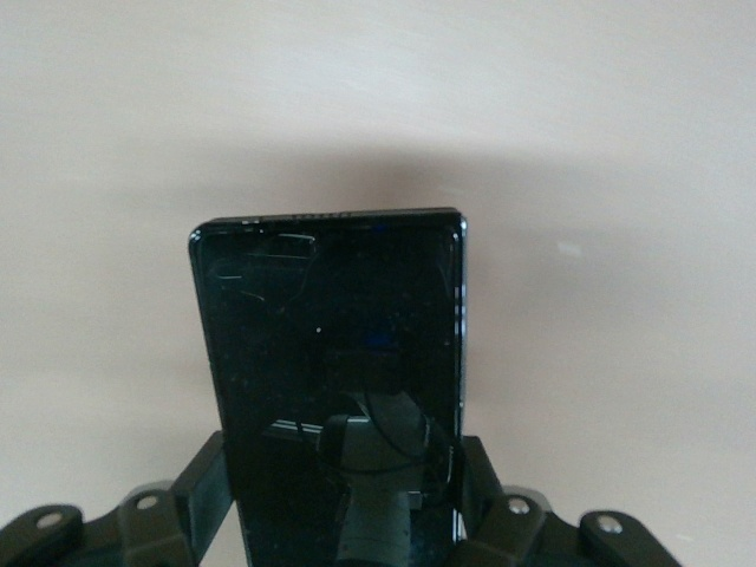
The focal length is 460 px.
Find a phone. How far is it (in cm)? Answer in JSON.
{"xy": [332, 312], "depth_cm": 11.8}
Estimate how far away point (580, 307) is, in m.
0.204
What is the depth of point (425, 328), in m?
0.117
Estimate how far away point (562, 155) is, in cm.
18.4
